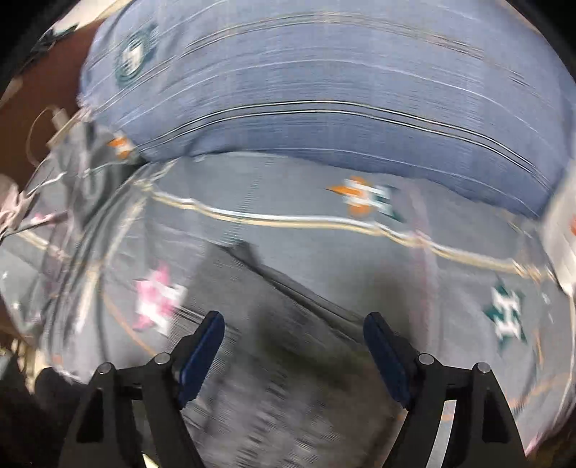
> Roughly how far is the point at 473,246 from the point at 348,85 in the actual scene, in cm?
Best guess: 29.8 cm.
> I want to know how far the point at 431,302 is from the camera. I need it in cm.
Somewhere near 20.6 cm.
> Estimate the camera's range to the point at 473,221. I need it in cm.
Roughly 26.9 cm.
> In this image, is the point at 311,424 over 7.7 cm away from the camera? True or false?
true
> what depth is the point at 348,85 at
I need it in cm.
Estimated at 25.5 cm.
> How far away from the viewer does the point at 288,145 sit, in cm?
Roughly 35.7 cm from the viewpoint.
